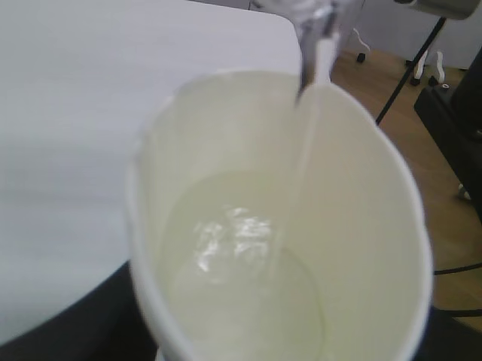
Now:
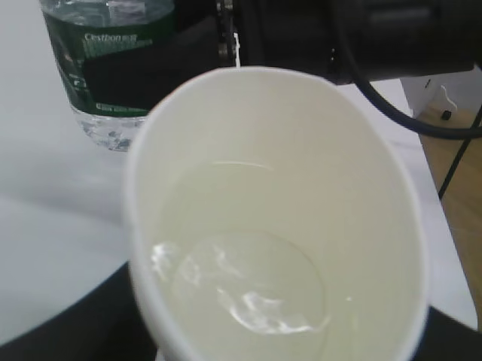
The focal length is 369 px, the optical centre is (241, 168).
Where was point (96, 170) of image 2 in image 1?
out of view
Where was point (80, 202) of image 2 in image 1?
out of view
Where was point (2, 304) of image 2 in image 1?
out of view
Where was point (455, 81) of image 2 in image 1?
[365, 23]
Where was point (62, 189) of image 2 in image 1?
out of view
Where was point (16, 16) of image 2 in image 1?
out of view
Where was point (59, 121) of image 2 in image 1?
out of view
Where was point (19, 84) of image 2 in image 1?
out of view
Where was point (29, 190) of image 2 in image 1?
out of view
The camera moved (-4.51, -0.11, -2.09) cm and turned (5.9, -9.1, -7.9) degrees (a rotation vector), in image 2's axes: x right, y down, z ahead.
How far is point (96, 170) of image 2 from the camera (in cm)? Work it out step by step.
Match in image 1: out of view, so can't triangulate
Depth: about 27.4 cm
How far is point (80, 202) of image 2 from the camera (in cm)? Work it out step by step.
Match in image 1: out of view, so can't triangulate
Depth: about 24.7 cm
